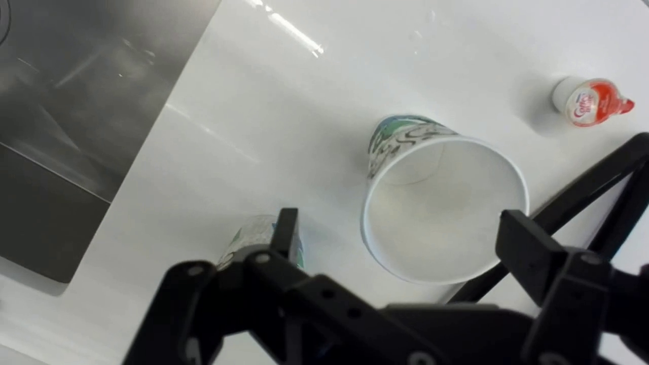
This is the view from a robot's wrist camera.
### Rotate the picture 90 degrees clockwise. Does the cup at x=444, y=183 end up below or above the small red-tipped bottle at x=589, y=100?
above

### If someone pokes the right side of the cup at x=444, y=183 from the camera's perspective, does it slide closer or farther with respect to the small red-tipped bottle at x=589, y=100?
farther

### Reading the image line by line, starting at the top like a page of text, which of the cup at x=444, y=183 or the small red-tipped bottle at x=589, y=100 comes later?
the cup

